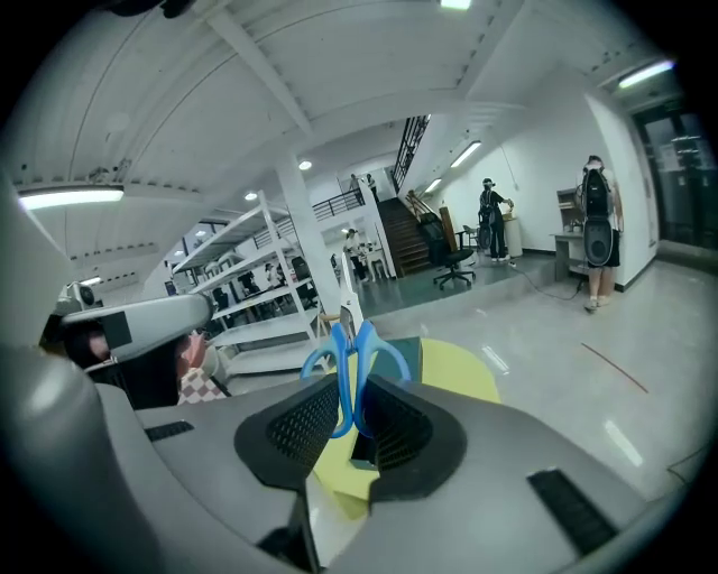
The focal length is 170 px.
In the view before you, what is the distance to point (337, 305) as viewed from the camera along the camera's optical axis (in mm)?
2042

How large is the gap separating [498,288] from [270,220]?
8.770 feet

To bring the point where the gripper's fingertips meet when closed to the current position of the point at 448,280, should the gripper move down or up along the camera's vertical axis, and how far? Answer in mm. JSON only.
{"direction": "up", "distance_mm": 194}

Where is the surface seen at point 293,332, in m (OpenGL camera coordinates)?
(-0.623, -0.419, -1.590)

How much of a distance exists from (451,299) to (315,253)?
170.4 cm

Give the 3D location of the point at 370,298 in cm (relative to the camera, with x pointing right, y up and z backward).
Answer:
(23.5, -14.8, -280.5)

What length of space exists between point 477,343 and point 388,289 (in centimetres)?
179.4

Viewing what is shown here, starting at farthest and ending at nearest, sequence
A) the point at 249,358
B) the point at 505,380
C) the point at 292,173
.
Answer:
the point at 249,358, the point at 292,173, the point at 505,380

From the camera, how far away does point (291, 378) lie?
1735 mm

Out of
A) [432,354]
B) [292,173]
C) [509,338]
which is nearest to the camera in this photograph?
[432,354]

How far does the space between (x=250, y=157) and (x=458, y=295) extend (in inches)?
122.14

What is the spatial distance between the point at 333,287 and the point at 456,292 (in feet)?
4.999

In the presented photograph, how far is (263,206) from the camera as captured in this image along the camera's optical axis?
131.5cm

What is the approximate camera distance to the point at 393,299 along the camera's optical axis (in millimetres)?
2405

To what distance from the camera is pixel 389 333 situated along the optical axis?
2073 millimetres

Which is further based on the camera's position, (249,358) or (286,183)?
(249,358)

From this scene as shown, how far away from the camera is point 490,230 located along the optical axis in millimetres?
2501

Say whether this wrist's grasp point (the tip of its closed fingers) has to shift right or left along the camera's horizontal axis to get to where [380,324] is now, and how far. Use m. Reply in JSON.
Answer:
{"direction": "right", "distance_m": 0.308}

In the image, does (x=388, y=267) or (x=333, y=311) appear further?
(x=388, y=267)

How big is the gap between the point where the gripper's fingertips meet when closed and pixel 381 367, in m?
0.430

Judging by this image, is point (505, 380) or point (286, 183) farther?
point (286, 183)

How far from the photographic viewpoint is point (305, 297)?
320.7 centimetres

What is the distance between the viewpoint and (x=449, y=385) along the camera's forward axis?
0.407 m

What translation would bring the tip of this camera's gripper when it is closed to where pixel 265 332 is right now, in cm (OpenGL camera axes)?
(-103.0, -43.0, -165.8)

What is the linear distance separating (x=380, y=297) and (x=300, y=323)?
4.637 feet

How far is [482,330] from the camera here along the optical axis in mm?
1511

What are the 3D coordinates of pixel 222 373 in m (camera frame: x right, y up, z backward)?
(-1.145, -0.719, -1.140)
